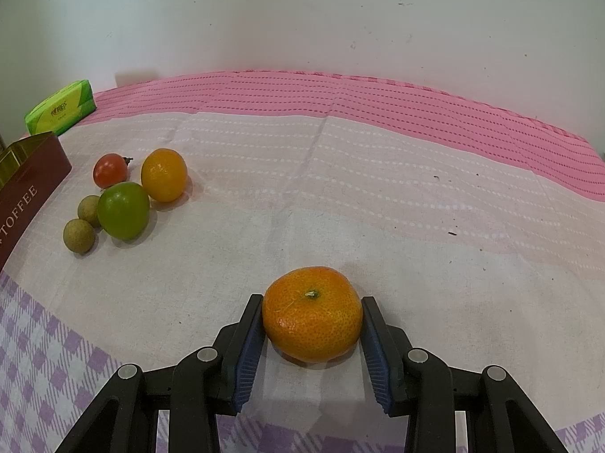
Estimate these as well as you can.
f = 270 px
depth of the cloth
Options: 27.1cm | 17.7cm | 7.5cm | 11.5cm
17.7cm
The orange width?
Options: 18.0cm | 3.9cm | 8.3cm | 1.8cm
3.9cm
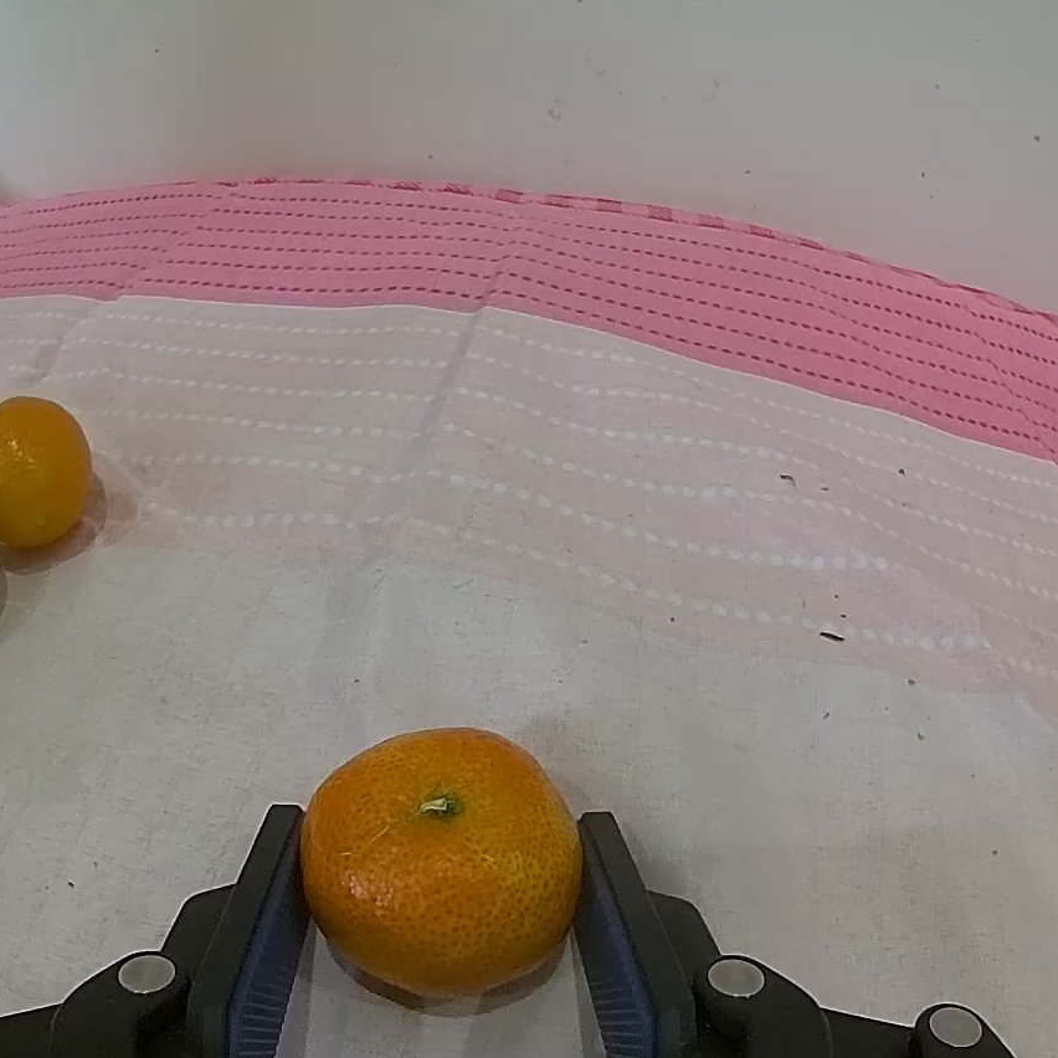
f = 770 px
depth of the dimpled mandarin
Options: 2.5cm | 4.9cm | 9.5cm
9.5cm
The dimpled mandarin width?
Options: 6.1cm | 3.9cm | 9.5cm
3.9cm
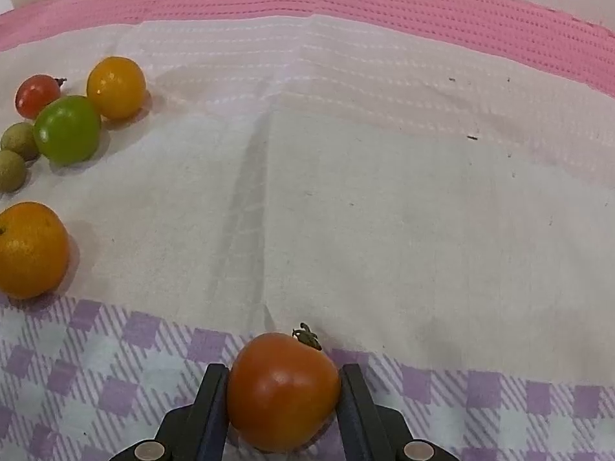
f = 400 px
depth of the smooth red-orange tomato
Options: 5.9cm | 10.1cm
10.1cm
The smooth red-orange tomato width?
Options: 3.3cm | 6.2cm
3.3cm
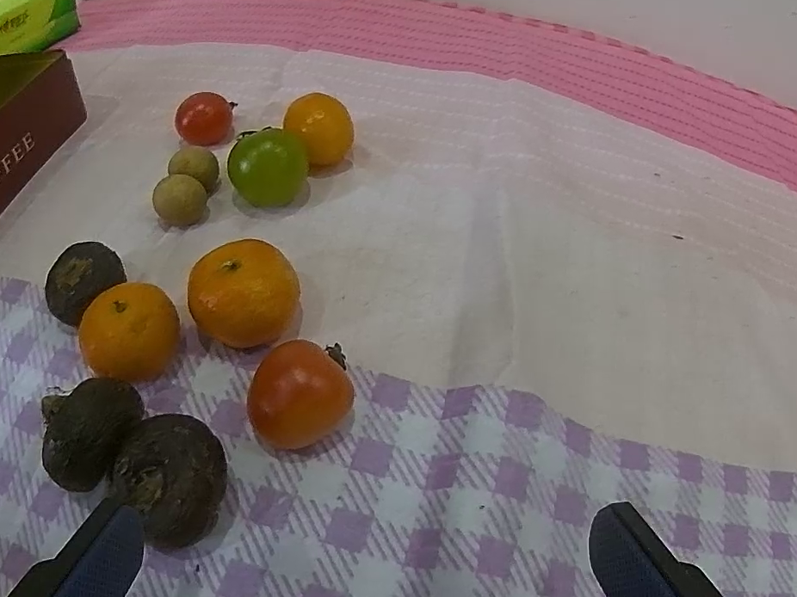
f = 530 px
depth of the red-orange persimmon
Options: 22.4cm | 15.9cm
15.9cm
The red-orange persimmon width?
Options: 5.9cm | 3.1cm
3.1cm
